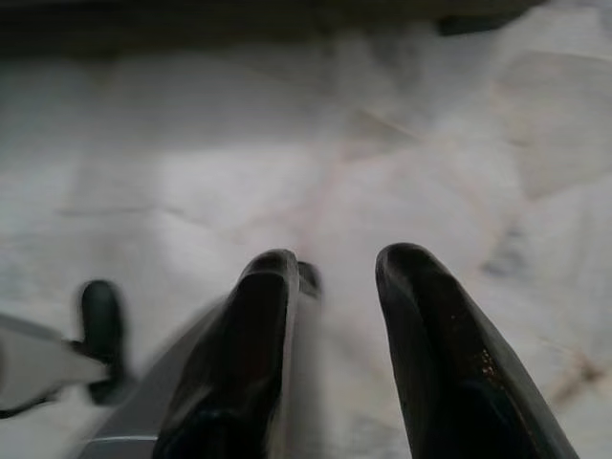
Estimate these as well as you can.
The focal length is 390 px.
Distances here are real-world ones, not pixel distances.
How far does pixel column 450, row 312 sit from pixel column 435, row 187? Answer in a sentence. That's roughly 62.2 cm.
Along the viewing direction, how far away is pixel column 450, row 312? Answer in a sentence. Pixel column 450, row 312 sits about 6.7 cm away.
Which object has the greater depth, pixel column 288, row 234 or pixel column 427, row 309? Answer in a sentence. Pixel column 288, row 234 is the farther one.
Distance from camera to pixel column 435, row 187: does it exceed 40 cm? Yes or no? Yes
Now find how far pixel column 149, row 215 is from pixel column 544, row 203. Answer in a sentence. My estimate is 67.6 cm.
distance pixel column 113, row 271 and pixel column 288, row 234
Answer in a sentence. I get 29.4 cm.
Given 30 cm, is pixel column 113, row 271 nearer the camera than that? Yes or no? No
What depth does the camera see pixel column 149, row 215 at? Tell me briefly. 65.4 cm from the camera.
